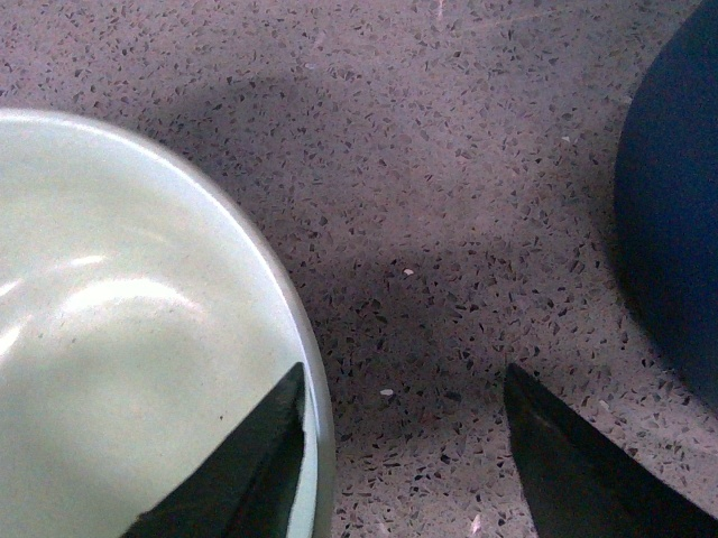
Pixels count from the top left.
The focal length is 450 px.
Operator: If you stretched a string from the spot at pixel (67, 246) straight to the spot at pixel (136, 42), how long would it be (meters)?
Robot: Somewhere around 0.076m.
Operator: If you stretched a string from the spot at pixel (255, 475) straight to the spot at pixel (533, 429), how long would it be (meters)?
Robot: Somewhere around 0.053m.
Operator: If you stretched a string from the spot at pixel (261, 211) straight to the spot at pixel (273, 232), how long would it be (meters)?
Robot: Somewhere around 0.008m.
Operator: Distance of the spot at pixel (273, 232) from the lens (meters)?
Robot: I'd say 0.133m.
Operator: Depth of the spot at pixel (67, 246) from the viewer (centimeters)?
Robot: It's roughly 12.2cm from the lens.
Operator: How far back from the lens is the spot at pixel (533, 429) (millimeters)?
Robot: Around 86mm.
